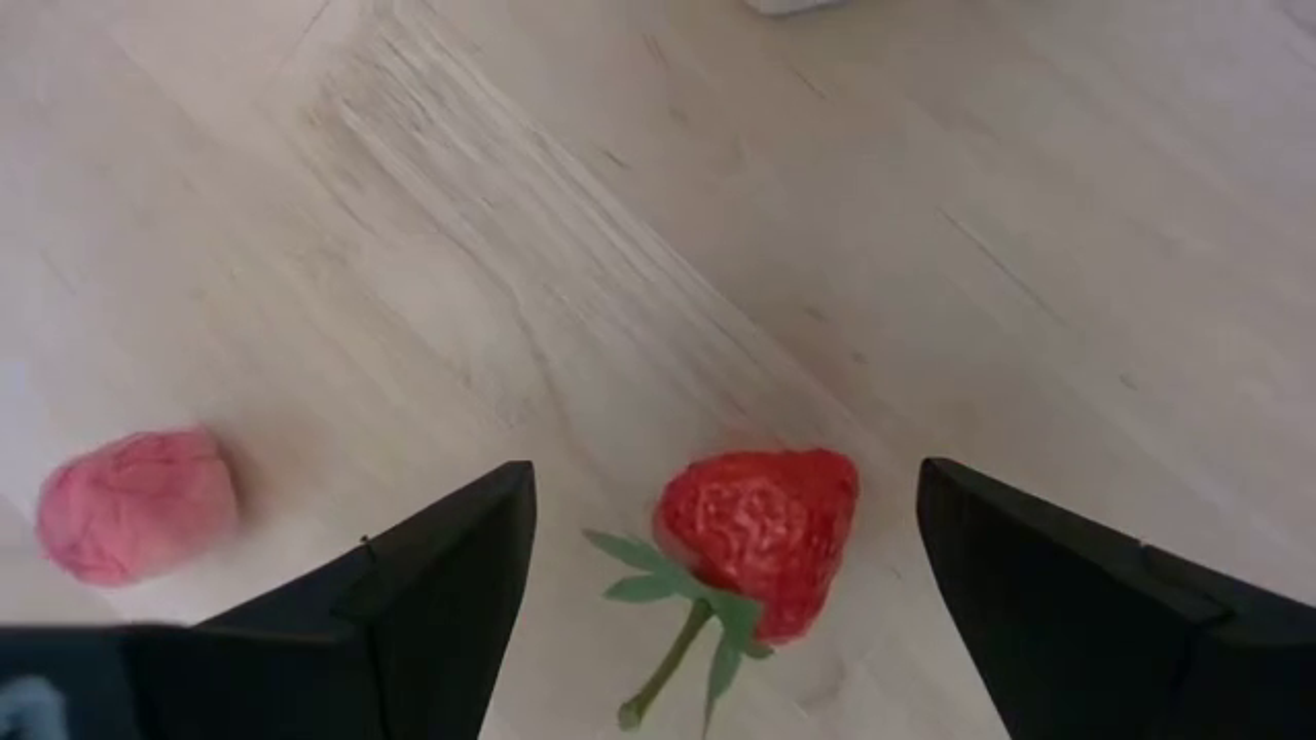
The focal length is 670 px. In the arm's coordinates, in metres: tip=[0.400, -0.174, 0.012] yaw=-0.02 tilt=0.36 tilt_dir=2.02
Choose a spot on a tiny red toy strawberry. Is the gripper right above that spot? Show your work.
Tiny red toy strawberry: pixel (761, 529)
Where the gripper would land: (725, 487)
Offset right in the image ~ 0.006 m
Offset up in the image ~ -0.004 m
Image right, in the arm's axes = (cos(yaw), sin(yaw)) = (cos(-0.02), sin(-0.02)) = (1.000, -0.020)
Image up, in the arm's axes = (-sin(yaw), cos(yaw)) = (0.020, 1.000)
Move = offset right * image right + offset up * image up = 0.006 * (1.000, -0.020) + (-0.004) * (0.020, 1.000) = (0.006, -0.004) m
New position = tip + move = (0.400, -0.174) + (0.006, -0.004) = (0.406, -0.178) m
Length of the move = sqrt(0.006**2 + (-0.004)**2) = 0.007 m
Lined up (within 0.02 m)? 0.007 < 0.02, so yes
